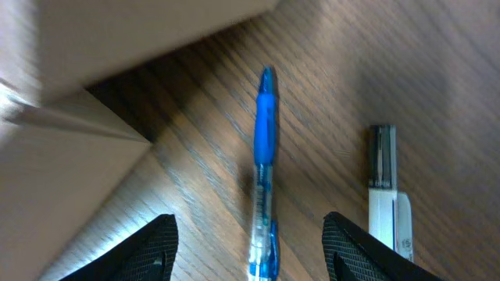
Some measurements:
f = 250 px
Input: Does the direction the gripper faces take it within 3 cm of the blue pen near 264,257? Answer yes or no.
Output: No
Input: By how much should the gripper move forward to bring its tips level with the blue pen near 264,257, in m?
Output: ~0.029 m
